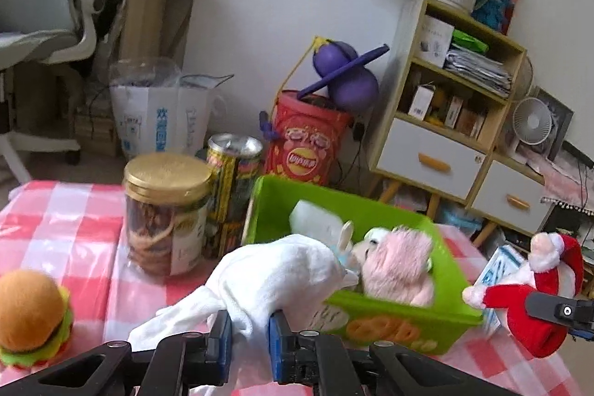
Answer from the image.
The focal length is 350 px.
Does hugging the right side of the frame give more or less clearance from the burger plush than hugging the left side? More
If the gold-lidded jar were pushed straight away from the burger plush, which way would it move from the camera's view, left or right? Right
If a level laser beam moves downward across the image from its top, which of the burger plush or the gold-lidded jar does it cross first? The gold-lidded jar
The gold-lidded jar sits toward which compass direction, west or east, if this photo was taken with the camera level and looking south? East
